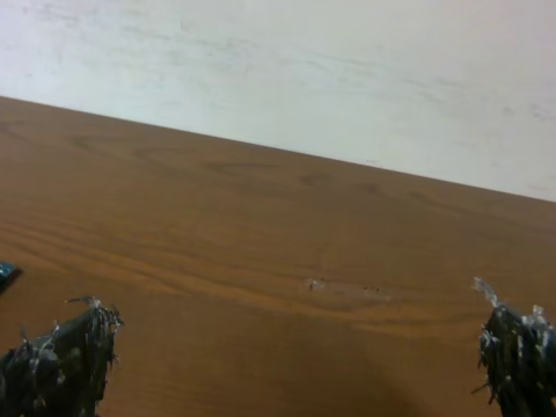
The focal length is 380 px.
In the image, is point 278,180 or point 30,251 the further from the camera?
point 278,180

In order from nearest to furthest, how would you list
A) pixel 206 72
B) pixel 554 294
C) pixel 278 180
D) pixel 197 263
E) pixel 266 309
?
1. pixel 266 309
2. pixel 197 263
3. pixel 554 294
4. pixel 278 180
5. pixel 206 72

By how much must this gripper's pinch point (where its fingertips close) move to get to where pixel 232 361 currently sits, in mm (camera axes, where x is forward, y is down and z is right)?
(181, 78, -36)

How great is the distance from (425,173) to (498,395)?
22.68 inches

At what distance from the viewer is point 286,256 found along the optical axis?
1.274 feet

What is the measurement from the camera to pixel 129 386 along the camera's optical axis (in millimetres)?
250

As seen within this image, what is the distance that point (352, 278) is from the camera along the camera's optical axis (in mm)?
375

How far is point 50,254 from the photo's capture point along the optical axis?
341 mm

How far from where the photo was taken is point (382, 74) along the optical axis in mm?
545

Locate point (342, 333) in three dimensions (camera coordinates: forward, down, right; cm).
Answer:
(31.4, 10.4, 5.4)

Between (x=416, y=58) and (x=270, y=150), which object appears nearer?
(x=416, y=58)

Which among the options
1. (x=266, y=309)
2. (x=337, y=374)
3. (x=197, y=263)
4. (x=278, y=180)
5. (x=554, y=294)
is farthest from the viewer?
(x=278, y=180)

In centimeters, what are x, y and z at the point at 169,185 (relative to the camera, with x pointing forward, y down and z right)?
(47.2, -2.8, -13.5)

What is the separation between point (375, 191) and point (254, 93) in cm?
23.8

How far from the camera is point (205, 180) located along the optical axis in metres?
0.497

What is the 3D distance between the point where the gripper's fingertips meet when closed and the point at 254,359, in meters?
0.202

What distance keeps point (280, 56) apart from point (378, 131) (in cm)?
18.9

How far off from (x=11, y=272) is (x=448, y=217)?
19.61 inches

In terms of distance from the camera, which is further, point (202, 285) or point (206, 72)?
point (206, 72)

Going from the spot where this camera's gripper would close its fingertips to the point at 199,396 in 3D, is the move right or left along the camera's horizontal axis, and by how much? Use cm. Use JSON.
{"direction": "left", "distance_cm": 5.4}

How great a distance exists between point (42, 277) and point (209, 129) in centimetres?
36.4

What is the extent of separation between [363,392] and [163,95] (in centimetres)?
51.2

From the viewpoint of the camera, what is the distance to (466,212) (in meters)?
0.533

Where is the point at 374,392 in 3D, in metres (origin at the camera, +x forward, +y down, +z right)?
(0.272, 0.134, 0.071)

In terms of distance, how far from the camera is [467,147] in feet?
1.918

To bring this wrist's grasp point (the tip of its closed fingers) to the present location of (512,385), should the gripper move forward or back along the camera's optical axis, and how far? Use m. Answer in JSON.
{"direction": "back", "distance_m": 0.019}

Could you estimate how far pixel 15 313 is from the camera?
0.931 feet
